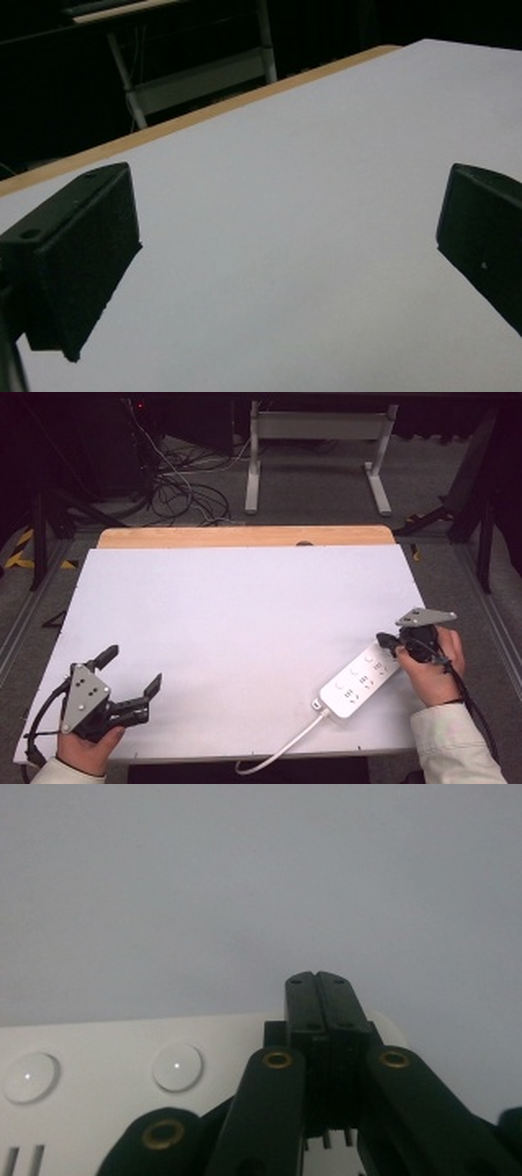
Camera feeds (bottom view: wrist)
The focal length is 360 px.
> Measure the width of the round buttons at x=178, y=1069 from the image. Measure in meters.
0.015
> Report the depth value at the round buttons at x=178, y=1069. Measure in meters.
0.106
